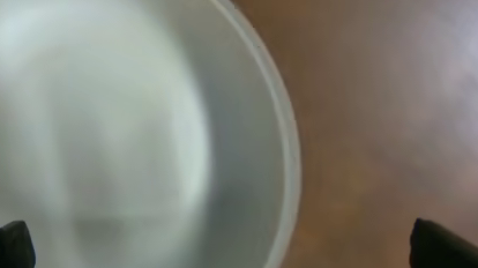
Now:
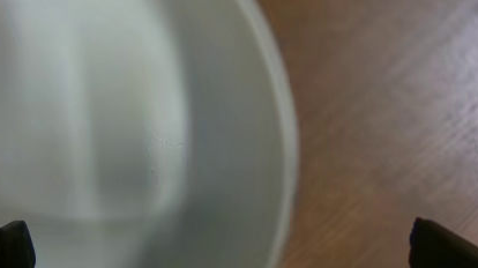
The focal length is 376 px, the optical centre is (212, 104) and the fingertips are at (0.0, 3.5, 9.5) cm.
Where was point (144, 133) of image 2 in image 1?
[169, 137]
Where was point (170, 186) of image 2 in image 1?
[198, 179]
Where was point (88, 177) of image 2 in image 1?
[125, 179]
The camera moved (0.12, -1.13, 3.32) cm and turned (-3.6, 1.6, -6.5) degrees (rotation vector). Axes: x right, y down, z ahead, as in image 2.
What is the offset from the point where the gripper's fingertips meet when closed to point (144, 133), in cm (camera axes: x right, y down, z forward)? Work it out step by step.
Match in image 1: (169, 137)
Lens distortion: small
Corrected for the turn = (169, 137) rotated by (3.6, -1.6, 6.5) degrees = (156, 108)
Shift in y = 108 − 133 = -25 px
Pixels from centre = 108 − 104 = 4 px
Depth = (focal length × move down − pixels from centre × move ahead) ÷ shift = (376 × (-1.13) − 4 × 3.32) ÷ (-25) = (-424.88 − 13.28) ÷ (-25) = -438.16 ÷ (-25) = 17.5 cm
Right of the camera = (x − centre x) × depth ÷ focal length = (144 − 212) × 17.5 ÷ 376 = -3.2 cm
Down from the camera = (y − centre y) × depth ÷ focal length = (133 − 104) × 17.5 ÷ 376 = 1.3 cm
Offset = (right, down, depth) − fingertips = (-3.2, 1.3, 17.5) − (0.0, 3.5, 9.5) = (-3.2, -2.2, 8.0) cm
Would the fingertips close on that exact spot? no
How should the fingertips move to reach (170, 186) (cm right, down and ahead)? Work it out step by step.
Match in image 1: (198, 179)
Lens distortion: small
Corrected for the turn = (198, 179) rotated by (3.6, -1.6, 6.5) degrees = (181, 152)
Shift in y = 152 − 186 = -34 px
Pixels from centre = 152 − 104 = 48 px
Depth = (focal length × move down − pixels from centre × move ahead) ÷ shift = (376 × (-1.13) − 48 × 3.32) ÷ (-34) = (-424.88 − 159.36) ÷ (-34) = -584.24 ÷ (-34) = 17.2 cm
Right of the camera = (x − centre x) × depth ÷ focal length = (170 − 212) × 17.2 ÷ 376 = -1.9 cm
Down from the camera = (y − centre y) × depth ÷ focal length = (186 − 104) × 17.2 ÷ 376 = 3.8 cm
Offset = (right, down, depth) − fingertips = (-1.9, 3.8, 17.2) − (0.0, 3.5, 9.5) = (-1.9, 0.3, 7.7) cm
Would the fingertips close on that exact spot? no
